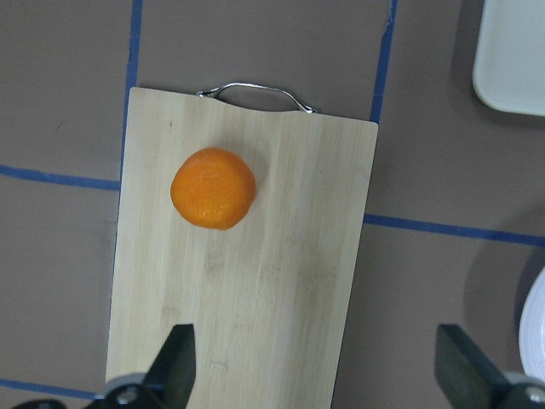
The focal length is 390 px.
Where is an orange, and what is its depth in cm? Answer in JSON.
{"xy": [213, 187], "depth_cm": 32.1}
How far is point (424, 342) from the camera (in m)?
0.42
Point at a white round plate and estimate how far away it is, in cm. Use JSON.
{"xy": [532, 319], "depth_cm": 38.4}
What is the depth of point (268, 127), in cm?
38.3
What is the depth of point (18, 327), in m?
0.43
